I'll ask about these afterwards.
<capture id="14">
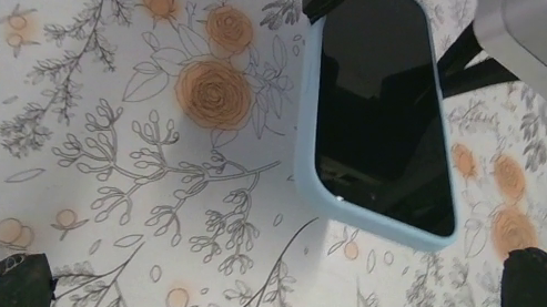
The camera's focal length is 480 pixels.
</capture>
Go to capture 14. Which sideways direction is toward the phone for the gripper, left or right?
right
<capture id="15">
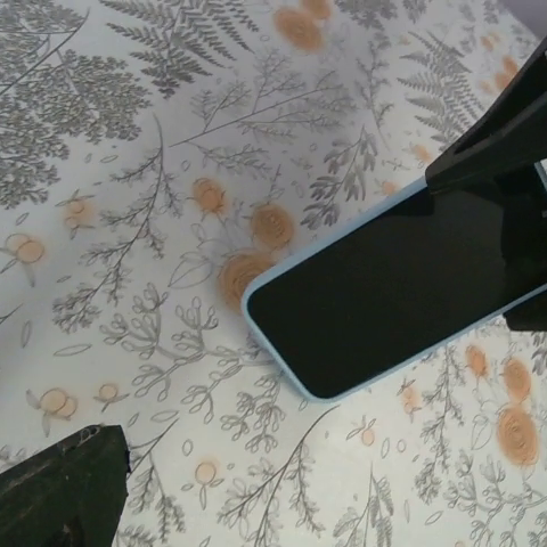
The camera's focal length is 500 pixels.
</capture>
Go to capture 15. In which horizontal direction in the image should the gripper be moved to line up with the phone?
right
